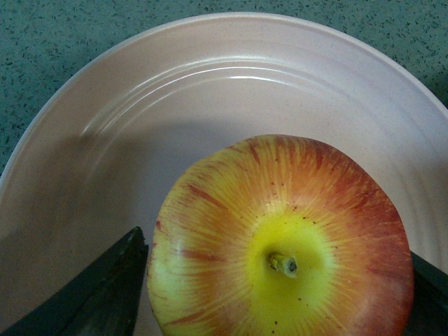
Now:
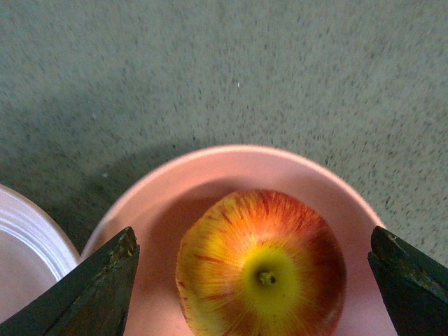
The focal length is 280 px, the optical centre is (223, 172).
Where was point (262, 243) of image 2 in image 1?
moved
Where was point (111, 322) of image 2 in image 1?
on the gripper
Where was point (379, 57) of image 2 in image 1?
out of view
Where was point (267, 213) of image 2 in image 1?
moved
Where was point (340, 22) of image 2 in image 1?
out of view
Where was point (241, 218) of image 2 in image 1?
moved
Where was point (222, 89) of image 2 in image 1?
out of view
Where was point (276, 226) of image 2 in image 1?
moved
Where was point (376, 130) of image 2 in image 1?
out of view
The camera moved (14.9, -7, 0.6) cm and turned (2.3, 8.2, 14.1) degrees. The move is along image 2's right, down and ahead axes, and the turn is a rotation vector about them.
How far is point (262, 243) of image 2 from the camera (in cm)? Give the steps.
Same point in image 1: it moved, so can't triangulate
Depth ≈ 10.3 cm
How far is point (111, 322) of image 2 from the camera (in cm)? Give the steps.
Same point in image 1: it moves with the camera, so can't triangulate
Depth ≈ 8.1 cm
